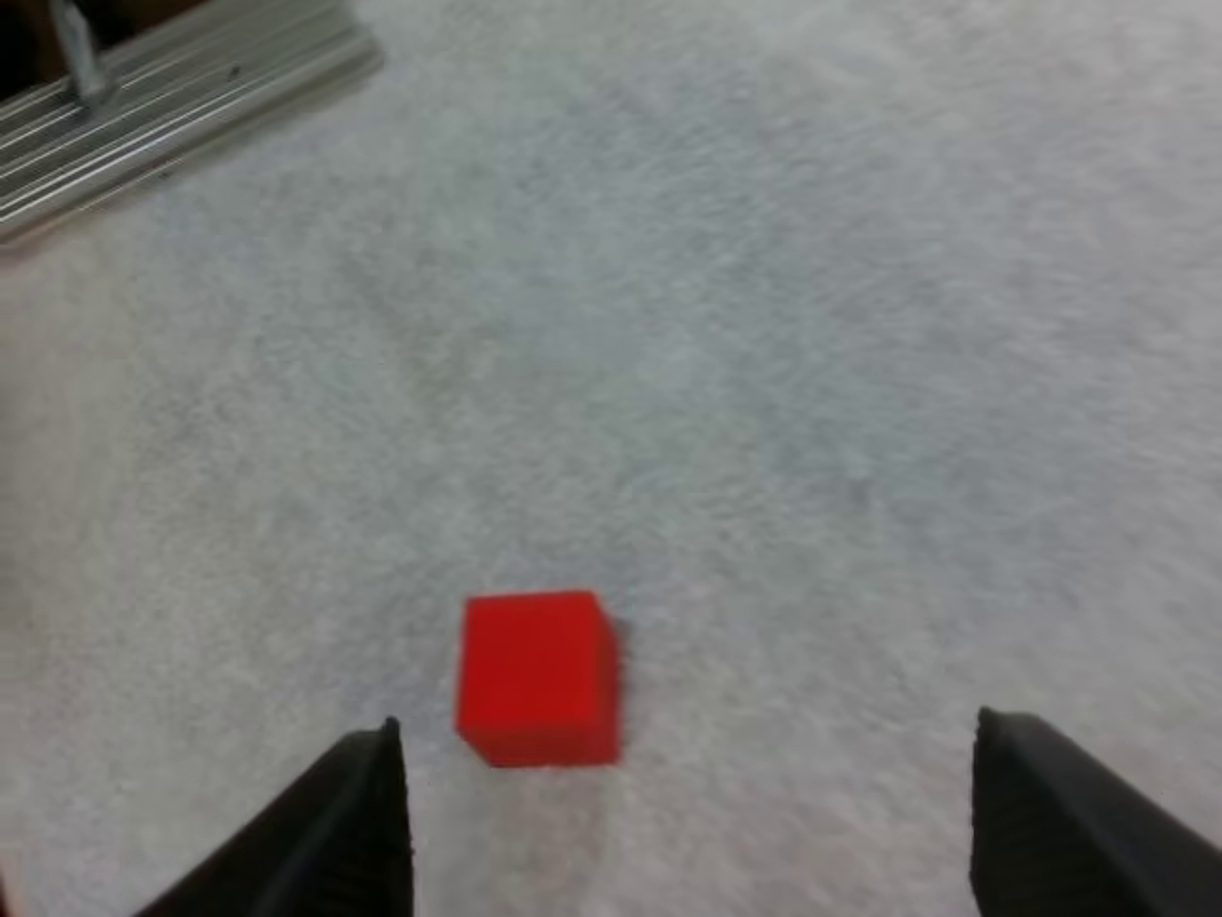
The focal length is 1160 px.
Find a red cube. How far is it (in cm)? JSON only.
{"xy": [539, 675], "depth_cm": 32.2}
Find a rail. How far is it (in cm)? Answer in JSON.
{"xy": [172, 77], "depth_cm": 52.3}
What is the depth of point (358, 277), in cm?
46.4
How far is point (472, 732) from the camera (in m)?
0.319
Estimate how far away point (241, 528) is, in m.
0.411
